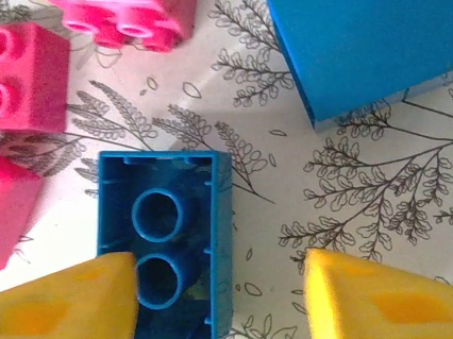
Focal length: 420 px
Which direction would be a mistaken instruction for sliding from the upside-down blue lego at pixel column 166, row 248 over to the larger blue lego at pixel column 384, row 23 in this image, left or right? Left.
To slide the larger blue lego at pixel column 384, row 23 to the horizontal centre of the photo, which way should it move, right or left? Left.
